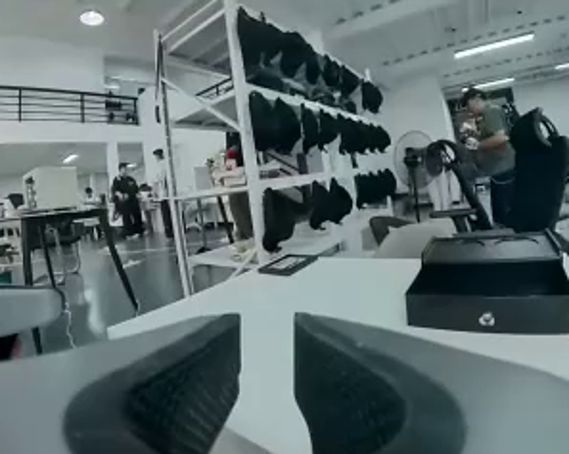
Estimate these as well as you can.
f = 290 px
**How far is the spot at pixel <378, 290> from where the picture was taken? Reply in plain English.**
The spot at pixel <378, 290> sits about 0.59m away.

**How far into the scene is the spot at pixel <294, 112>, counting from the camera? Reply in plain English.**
Close to 1.24m.

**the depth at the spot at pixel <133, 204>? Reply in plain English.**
The depth is 4.55m.

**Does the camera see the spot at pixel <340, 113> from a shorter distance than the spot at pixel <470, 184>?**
Nope

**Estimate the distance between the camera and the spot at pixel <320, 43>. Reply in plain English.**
About 2.85m.

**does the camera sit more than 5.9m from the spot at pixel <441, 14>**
Nope

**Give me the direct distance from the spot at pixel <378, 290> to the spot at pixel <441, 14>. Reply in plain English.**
The distance is about 3.94m.

